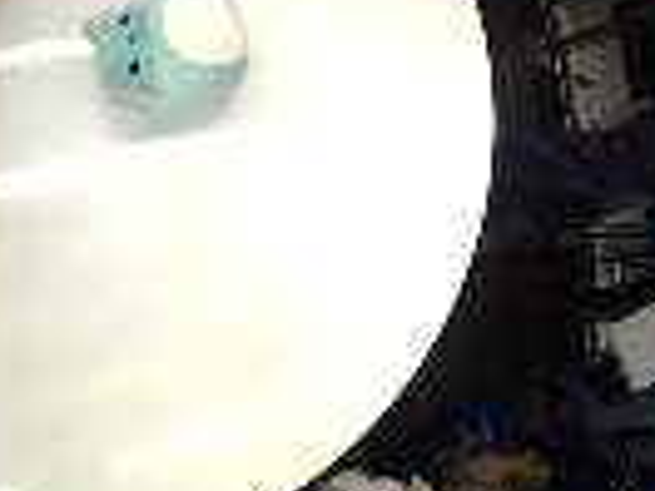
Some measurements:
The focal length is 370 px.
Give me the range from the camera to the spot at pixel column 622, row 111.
The spot at pixel column 622, row 111 sits about 1967 millimetres away.
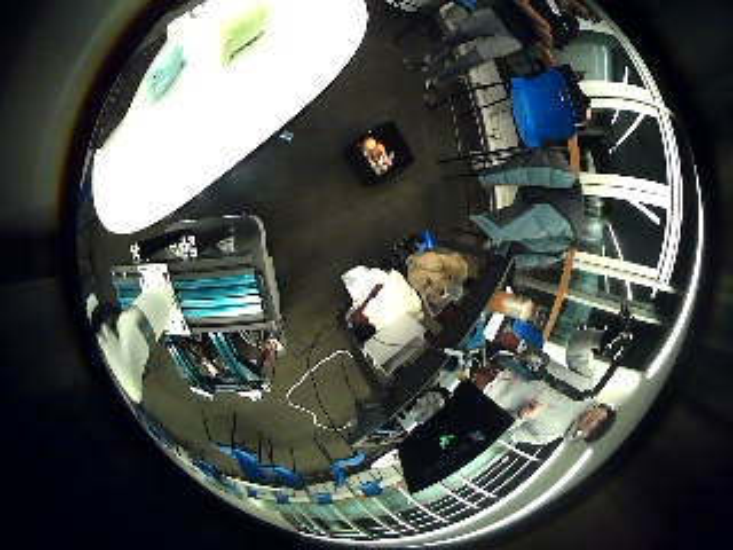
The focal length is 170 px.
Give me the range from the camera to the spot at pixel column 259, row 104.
The spot at pixel column 259, row 104 sits about 208 millimetres away.
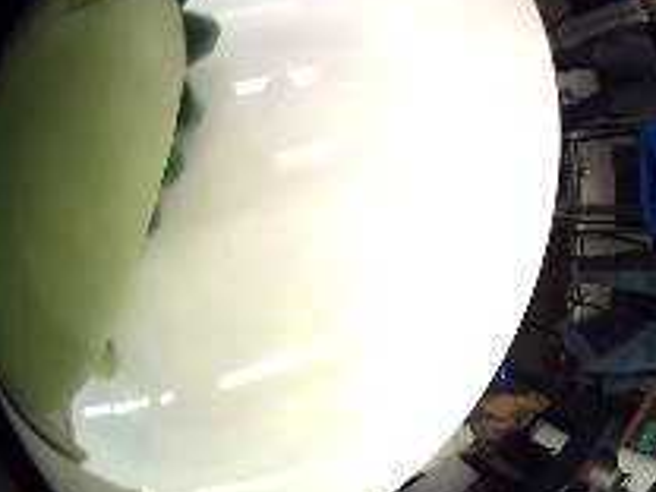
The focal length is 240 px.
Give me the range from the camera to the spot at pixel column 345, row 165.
The spot at pixel column 345, row 165 sits about 95 millimetres away.
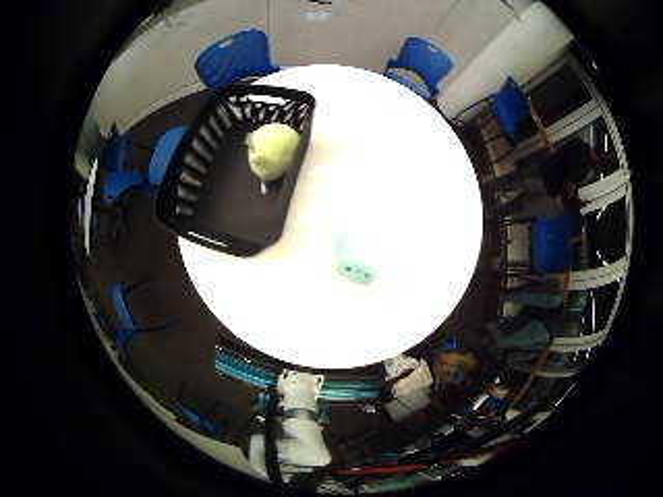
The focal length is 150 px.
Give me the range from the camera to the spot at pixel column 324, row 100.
The spot at pixel column 324, row 100 sits about 443 millimetres away.
